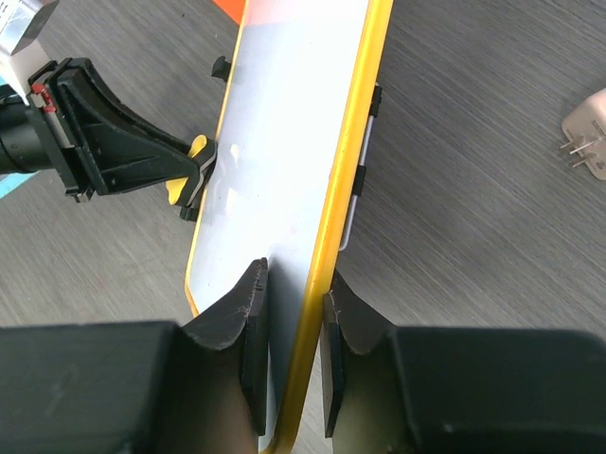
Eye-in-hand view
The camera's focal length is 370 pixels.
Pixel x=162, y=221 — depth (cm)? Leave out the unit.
39.8
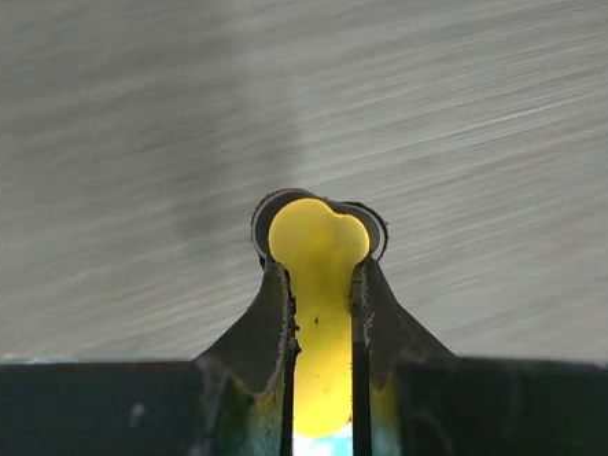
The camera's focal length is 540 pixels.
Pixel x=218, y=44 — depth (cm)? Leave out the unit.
20.8
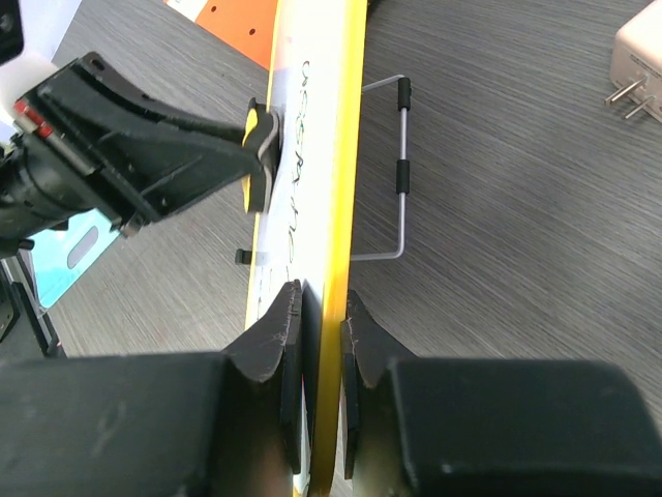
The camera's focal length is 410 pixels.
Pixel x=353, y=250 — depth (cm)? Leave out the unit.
35.1
